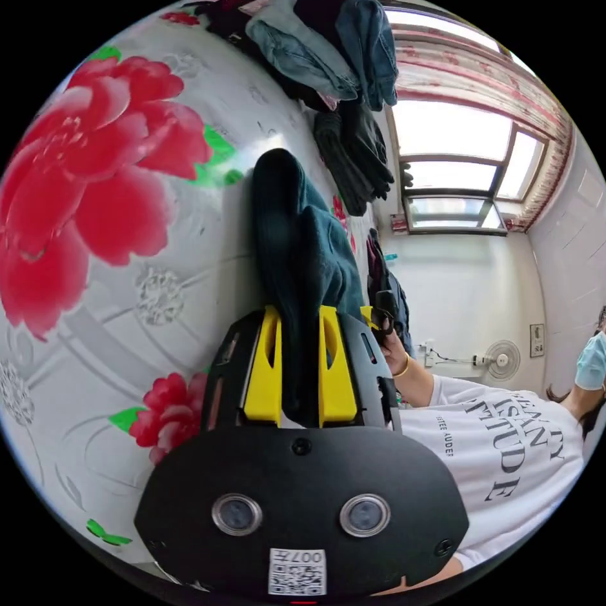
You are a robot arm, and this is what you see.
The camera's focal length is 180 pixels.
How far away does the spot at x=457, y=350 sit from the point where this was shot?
The spot at x=457, y=350 sits about 2.092 m away.
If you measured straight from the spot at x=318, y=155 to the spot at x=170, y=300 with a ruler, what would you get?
About 0.562 m apart.
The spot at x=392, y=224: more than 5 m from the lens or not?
nope
